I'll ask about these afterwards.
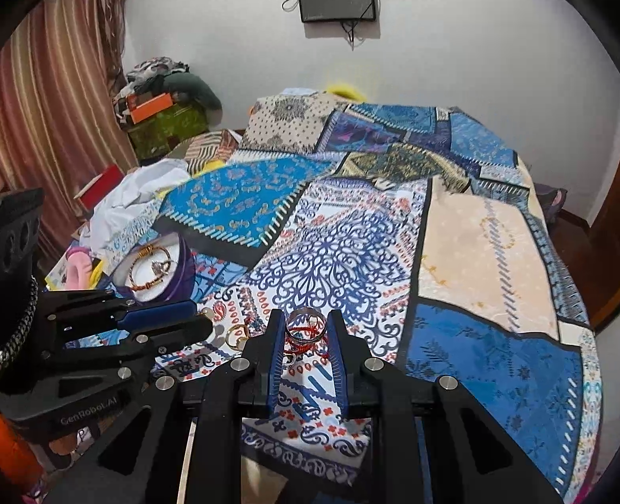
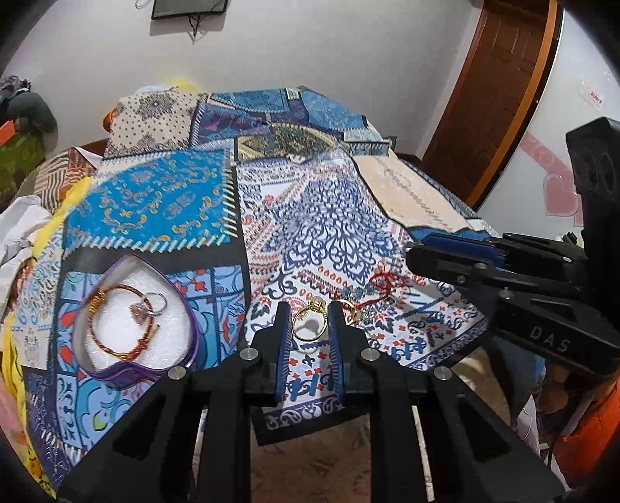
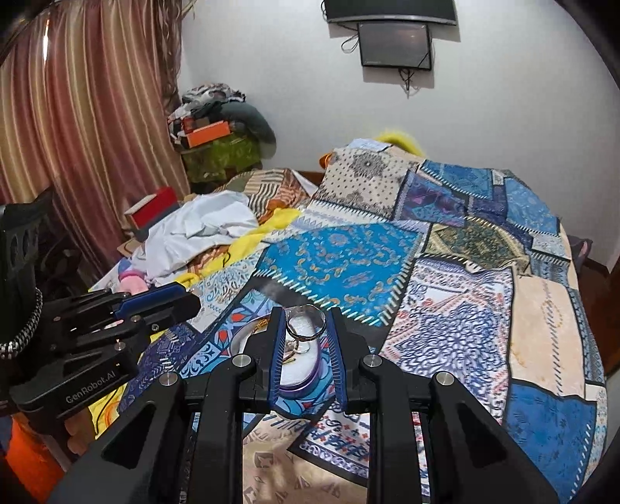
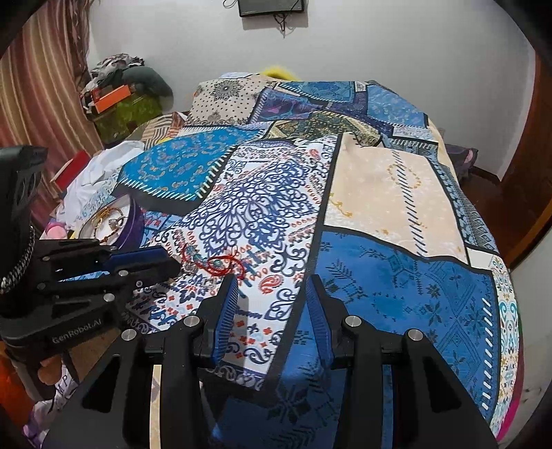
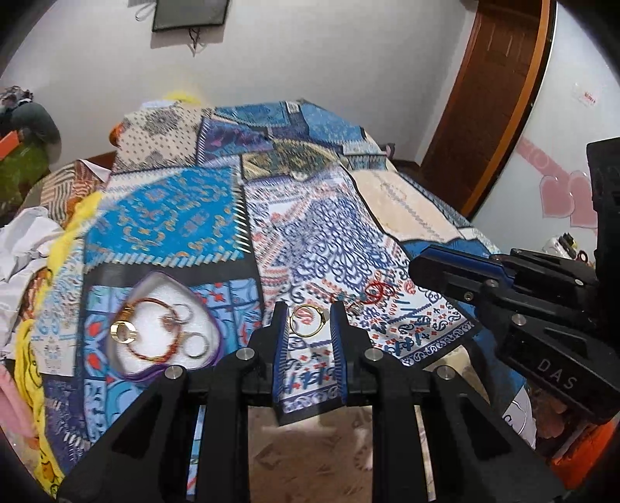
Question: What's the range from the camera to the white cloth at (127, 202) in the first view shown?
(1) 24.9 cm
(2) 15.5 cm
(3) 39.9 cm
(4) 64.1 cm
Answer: (4)

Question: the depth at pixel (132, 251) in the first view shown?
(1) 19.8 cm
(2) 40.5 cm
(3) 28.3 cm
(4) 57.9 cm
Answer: (3)

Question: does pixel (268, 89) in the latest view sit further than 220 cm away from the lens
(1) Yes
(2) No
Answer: (2)

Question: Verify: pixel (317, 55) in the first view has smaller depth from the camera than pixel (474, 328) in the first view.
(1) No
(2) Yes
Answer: (1)

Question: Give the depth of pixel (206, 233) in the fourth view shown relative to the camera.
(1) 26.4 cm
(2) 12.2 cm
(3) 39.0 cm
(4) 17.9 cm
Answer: (4)

